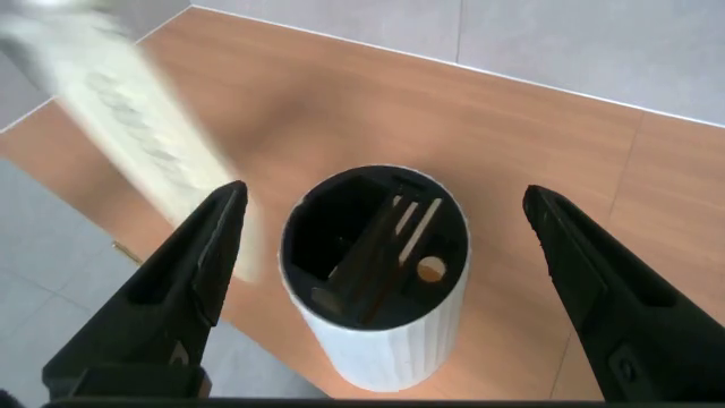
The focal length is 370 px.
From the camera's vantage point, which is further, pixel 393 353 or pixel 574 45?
pixel 574 45

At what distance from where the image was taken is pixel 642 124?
0.552m

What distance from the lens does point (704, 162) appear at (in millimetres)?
507

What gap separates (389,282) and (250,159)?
457 mm

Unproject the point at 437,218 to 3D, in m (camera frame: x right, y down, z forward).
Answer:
(0.060, 0.013, 0.295)

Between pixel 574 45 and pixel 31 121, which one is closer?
pixel 574 45

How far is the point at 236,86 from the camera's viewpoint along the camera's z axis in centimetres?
80.8

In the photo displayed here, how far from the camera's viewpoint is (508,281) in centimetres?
44.8

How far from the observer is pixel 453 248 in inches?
11.06

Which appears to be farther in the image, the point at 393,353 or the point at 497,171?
the point at 497,171

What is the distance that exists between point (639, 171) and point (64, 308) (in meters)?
1.672

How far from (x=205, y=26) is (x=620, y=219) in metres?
1.019

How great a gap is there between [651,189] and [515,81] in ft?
0.878

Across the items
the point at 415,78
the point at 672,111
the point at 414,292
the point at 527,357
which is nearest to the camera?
the point at 414,292

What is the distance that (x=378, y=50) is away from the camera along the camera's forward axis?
76.5cm

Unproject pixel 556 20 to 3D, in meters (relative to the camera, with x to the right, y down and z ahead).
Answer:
(0.280, -0.259, 0.533)

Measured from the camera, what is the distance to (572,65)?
566mm

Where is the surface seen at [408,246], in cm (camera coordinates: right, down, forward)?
(3.6, 3.4, 28.3)

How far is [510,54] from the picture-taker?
611mm

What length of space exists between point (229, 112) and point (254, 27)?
0.969 feet

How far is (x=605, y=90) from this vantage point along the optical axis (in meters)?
0.566

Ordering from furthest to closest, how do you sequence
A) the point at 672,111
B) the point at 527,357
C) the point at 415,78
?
the point at 415,78 → the point at 672,111 → the point at 527,357

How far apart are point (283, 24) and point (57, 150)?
0.555m
